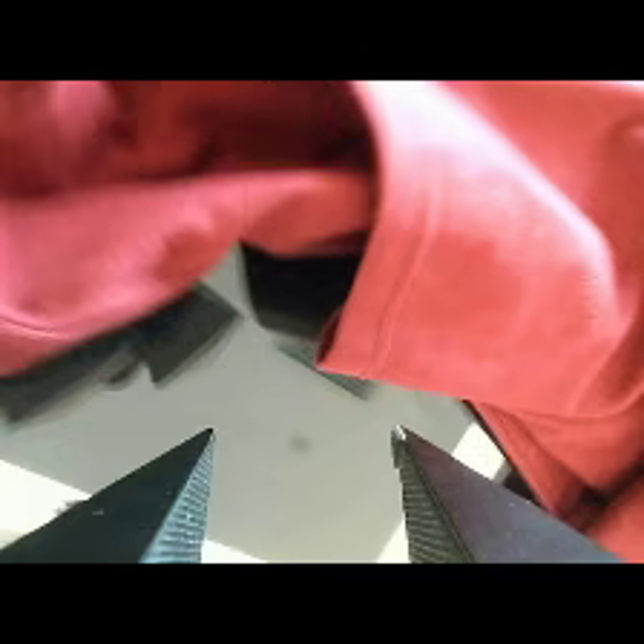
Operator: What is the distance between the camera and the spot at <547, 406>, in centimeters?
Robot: 22.3 cm
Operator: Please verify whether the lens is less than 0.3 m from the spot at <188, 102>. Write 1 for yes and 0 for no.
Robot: 1
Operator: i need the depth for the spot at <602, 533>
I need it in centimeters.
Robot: 25.1 cm
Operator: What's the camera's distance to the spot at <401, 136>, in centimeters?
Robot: 16.1 cm
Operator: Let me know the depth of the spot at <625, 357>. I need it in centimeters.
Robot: 22.6 cm
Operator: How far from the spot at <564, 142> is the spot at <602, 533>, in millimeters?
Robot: 140 mm
